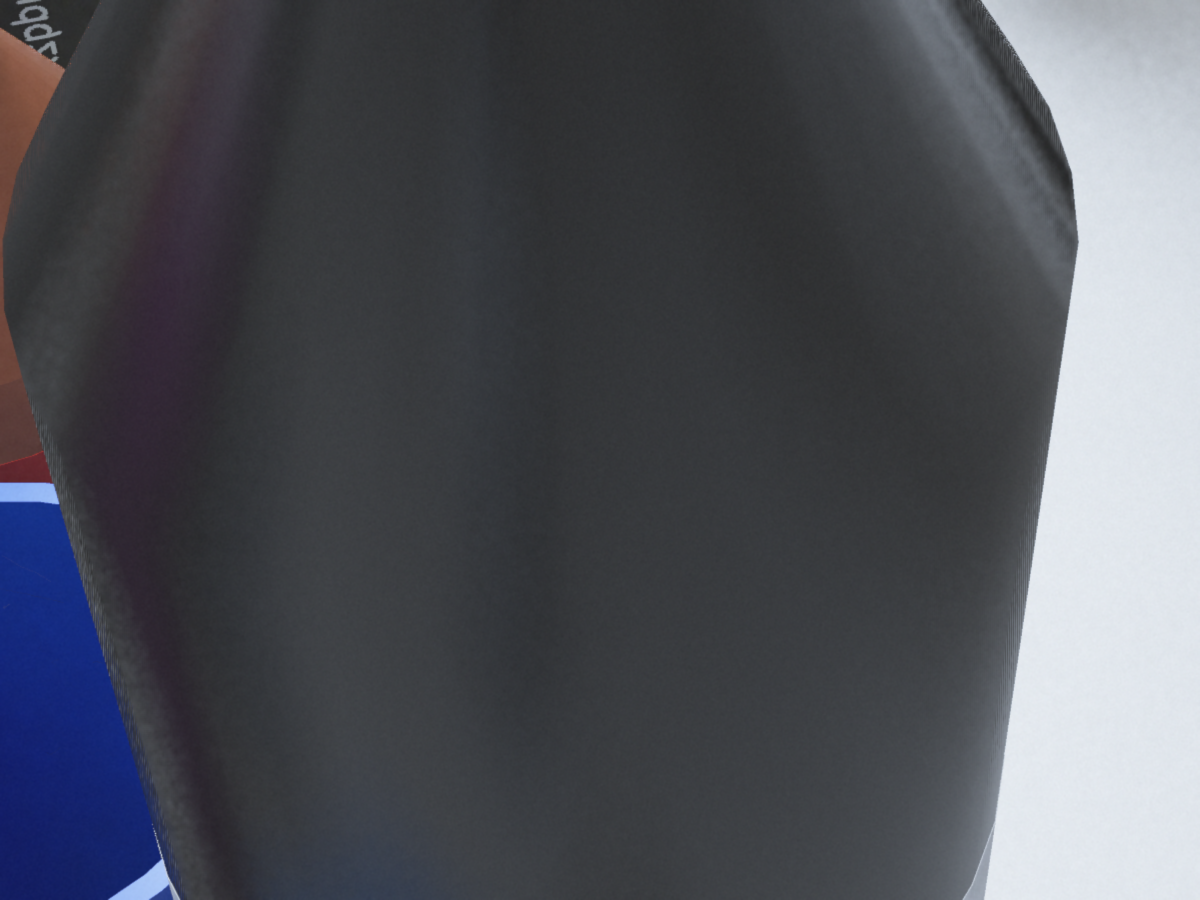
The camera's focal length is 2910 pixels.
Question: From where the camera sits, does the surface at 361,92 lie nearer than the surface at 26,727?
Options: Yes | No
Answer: Yes

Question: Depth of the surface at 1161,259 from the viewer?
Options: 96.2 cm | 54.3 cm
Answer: 54.3 cm

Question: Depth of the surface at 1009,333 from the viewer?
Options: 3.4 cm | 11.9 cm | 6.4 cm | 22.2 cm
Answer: 22.2 cm

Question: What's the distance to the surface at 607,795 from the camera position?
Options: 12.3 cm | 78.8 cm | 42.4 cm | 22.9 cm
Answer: 22.9 cm

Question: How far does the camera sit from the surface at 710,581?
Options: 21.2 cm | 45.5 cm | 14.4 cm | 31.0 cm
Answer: 21.2 cm

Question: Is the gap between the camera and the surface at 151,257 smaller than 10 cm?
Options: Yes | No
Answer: No

